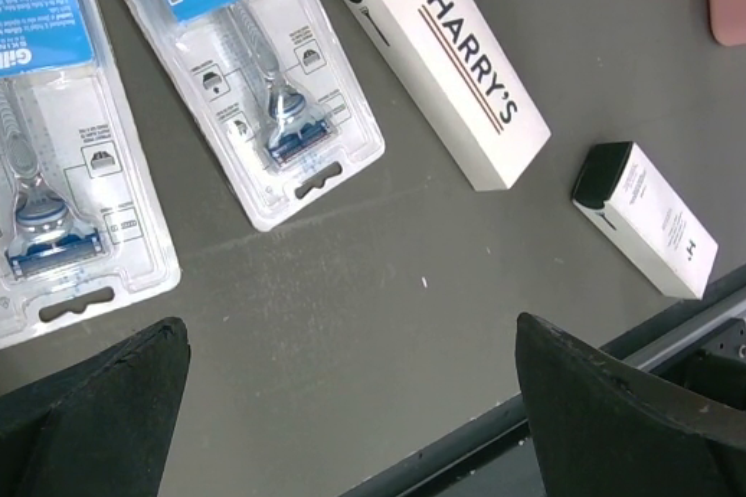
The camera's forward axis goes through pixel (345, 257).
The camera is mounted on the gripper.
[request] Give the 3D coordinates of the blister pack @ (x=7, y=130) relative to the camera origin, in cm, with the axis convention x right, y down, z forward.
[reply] -15.2, -5.7, 25.1
